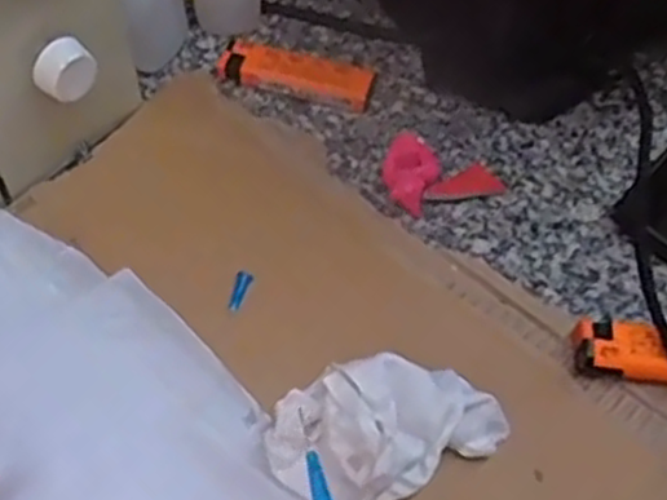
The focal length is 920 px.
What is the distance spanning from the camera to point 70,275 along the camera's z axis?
39.6 cm

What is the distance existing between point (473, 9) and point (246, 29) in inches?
4.81

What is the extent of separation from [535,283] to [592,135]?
3.71 inches

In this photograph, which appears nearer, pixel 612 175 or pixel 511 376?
pixel 511 376

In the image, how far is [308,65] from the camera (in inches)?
18.76

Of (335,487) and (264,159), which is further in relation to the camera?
(264,159)

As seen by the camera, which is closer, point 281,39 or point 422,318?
point 422,318

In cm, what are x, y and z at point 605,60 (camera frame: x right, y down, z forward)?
(13.1, -9.2, 45.8)

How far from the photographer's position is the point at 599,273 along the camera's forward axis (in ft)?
1.407

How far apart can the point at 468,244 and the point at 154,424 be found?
0.169 meters

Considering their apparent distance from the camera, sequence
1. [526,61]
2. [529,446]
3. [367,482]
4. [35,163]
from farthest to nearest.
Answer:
1. [526,61]
2. [35,163]
3. [529,446]
4. [367,482]

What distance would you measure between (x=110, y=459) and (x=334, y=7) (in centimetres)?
28.8

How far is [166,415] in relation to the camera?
361 mm

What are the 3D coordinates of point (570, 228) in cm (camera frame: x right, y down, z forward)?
(11.0, -1.0, 44.2)

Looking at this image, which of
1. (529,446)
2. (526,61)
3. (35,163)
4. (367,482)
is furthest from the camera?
(526,61)

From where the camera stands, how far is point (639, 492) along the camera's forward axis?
1.221ft

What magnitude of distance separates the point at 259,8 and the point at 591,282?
22.6 cm

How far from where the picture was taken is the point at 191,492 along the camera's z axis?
1.141 ft

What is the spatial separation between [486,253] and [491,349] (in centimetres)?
5.3

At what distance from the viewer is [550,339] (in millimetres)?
407

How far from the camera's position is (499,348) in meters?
0.399

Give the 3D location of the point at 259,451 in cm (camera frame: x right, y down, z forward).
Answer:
(-2.9, 7.7, 35.2)

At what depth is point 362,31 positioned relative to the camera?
0.509 meters
